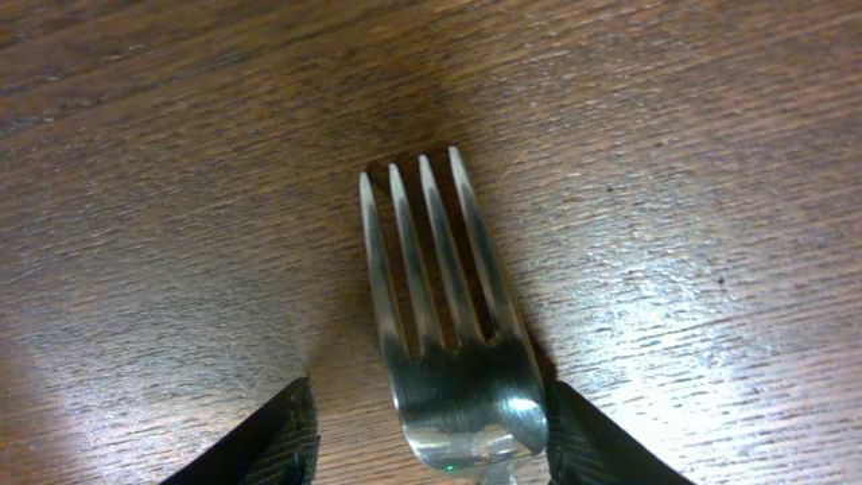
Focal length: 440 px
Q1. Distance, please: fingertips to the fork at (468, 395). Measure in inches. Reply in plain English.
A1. The fork at (468, 395) sits 0.8 in from the gripper's fingertips.

